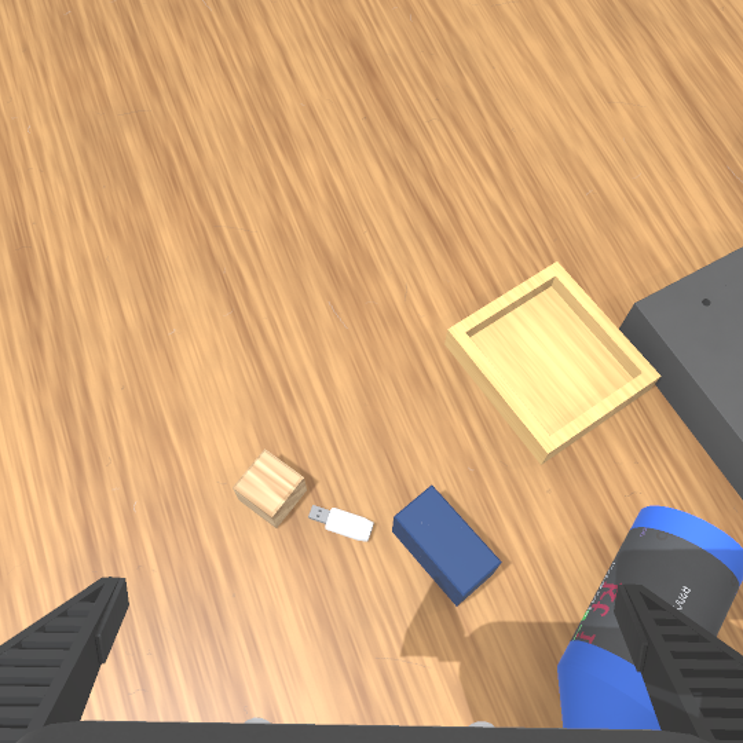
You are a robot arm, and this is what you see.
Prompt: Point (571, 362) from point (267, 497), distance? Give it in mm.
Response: About 221 millimetres

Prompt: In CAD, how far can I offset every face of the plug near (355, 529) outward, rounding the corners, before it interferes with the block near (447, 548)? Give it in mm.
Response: About 12 millimetres

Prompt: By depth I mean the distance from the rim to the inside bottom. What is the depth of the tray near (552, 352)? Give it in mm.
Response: About 14 millimetres

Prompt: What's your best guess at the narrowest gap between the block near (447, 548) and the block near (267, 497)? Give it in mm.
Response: About 60 millimetres

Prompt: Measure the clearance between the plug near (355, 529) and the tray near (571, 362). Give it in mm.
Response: About 111 millimetres

